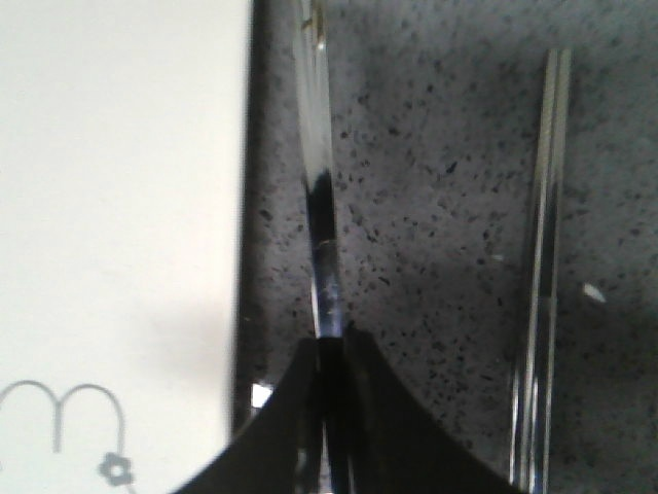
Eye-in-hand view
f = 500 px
[request] What distance is there between the spot at pixel [480, 364] and the spot at pixel [204, 60] (centimeters)? Roughly is fine. Answer in JSON.
[reply] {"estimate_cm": 13}
[request] In terms of distance from the camera, does the spot at pixel [204, 60] exceed the spot at pixel [396, 395]? Answer in JSON.
[reply] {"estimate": true}
[request] How far is the spot at pixel [40, 42] located from the spot at pixel [531, 97] (centimeters)? Roughly is fine. Answer in JSON.
[reply] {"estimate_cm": 16}
[request] Depth reading at the spot at pixel [531, 97] (centimeters)? Roughly is fine. Answer in JSON.
[reply] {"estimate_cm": 16}
[request] How far does the spot at pixel [40, 42] lie from the point of view of this shot (centimeters)? Roughly is fine. Answer in JSON.
[reply] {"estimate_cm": 17}
[request] Distance of the spot at pixel [480, 364] from the lens (centimeters)? Roughly is fine. Answer in JSON.
[reply] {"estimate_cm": 16}
[request] How far away does the spot at pixel [633, 68] sit from the point where this was shot (centimeters)? Roughly is fine. Answer in JSON.
[reply] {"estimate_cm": 16}
[request] Less than 40 cm from the camera: is that where the spot at pixel [148, 368] is? Answer in JSON.
[reply] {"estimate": true}
